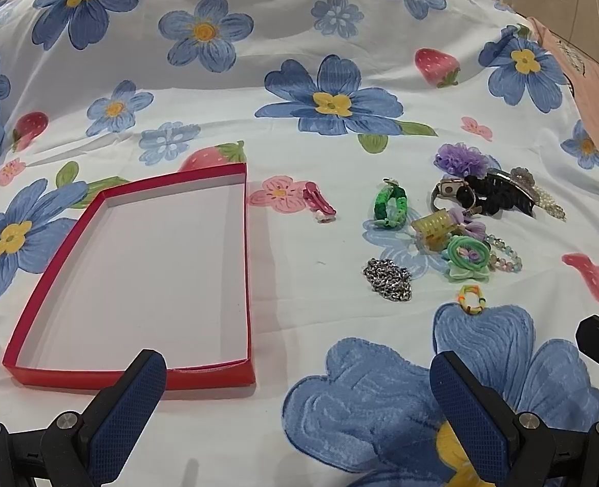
(1) How far off is the point at (535, 103) from whoever took this picture?
(A) 87.3 cm (B) 141.7 cm (C) 53.8 cm (D) 230.0 cm
Solution: (C)
(2) What is the distance between the camera and the point at (54, 220)?
(A) 34.4 cm (B) 60.3 cm (C) 105.6 cm (D) 185.0 cm
Solution: (A)
(3) What's the distance to the point at (440, 163) from the camera position?
(A) 83.2 cm (B) 12.6 cm (C) 44.3 cm (D) 23.6 cm
Solution: (C)
(4) i need the depth for the point at (485, 199)
(A) 34.3 cm (B) 7.5 cm (C) 73.7 cm (D) 16.0 cm
Solution: (A)
(5) How distant is the point at (485, 199) from the point at (139, 469)?
(A) 42.8 cm (B) 25.2 cm
Solution: (A)
(6) Judge whether the point at (145, 175) lies more than 30 cm away from the camera.
(A) No (B) Yes
Solution: (B)
(7) Where along the depth axis is the point at (139, 469), counting from the camera?
(A) 12.6 cm (B) 19.1 cm (C) 8.4 cm
Solution: (A)
